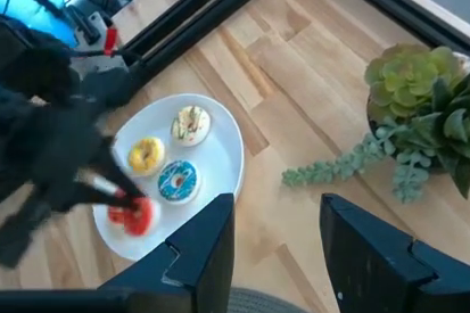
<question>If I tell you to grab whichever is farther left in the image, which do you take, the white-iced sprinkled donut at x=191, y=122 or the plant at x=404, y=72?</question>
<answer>the white-iced sprinkled donut</answer>
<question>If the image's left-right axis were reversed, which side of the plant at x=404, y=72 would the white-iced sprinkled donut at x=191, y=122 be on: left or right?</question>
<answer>right</answer>
